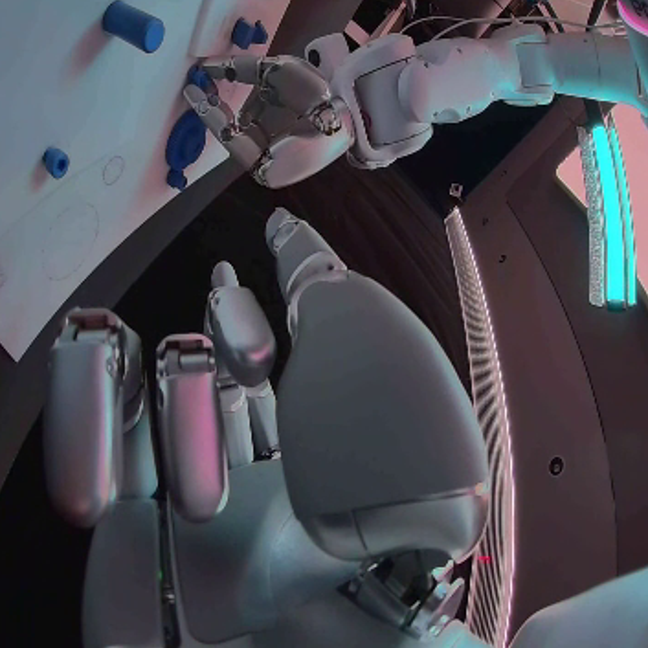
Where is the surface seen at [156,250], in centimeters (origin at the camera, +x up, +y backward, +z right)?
(9.0, -31.6, -25.5)

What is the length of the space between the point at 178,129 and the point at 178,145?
15mm

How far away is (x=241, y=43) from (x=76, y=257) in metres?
0.235

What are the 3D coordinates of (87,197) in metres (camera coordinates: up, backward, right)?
(0.084, -0.132, -0.193)

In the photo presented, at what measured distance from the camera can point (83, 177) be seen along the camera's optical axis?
0.117 metres

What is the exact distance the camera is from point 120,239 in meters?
0.208

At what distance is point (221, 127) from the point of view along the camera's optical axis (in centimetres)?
17.2

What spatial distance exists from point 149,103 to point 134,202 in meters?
0.094

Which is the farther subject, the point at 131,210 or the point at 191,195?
the point at 191,195

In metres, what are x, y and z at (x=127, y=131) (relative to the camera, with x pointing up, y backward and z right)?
(0.130, -0.138, -0.160)

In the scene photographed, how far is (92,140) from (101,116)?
16 mm

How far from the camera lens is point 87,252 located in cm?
16.2

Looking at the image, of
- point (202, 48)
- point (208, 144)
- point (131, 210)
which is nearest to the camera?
point (202, 48)

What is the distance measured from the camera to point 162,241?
1.044 feet

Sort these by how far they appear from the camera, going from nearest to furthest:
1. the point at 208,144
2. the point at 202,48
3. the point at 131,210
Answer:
1. the point at 202,48
2. the point at 131,210
3. the point at 208,144

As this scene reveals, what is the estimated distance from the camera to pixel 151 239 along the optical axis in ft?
0.923

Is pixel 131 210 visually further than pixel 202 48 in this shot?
Yes

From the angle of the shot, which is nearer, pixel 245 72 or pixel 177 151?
pixel 245 72

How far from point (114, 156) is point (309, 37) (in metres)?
0.413

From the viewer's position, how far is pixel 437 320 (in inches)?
69.59

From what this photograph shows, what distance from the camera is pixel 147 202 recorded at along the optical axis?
0.742ft

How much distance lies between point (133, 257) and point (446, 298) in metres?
2.270

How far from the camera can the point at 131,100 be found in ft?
0.400
